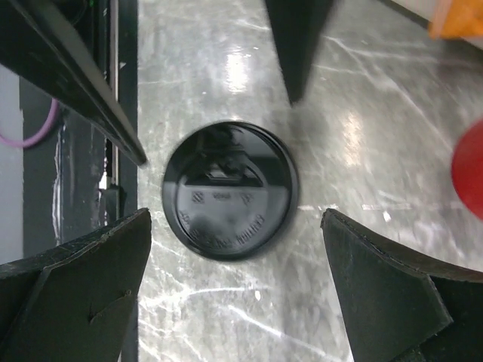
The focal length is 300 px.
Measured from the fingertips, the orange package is 21.1 cm away.
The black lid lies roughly 2.9 cm from the fingertips.
